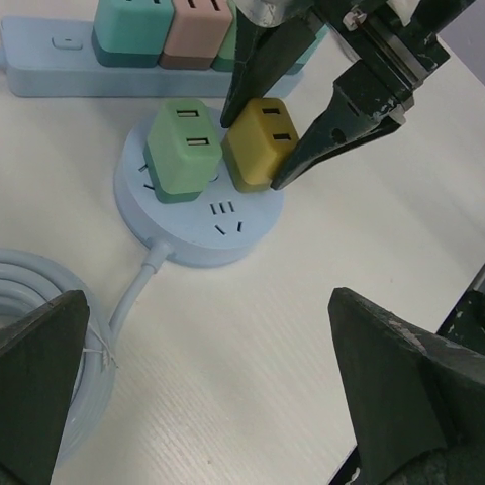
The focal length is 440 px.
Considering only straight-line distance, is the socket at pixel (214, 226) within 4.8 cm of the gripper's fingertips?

nope

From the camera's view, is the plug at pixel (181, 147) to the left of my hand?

yep

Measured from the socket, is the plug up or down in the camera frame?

up

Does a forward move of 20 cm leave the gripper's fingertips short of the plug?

nope

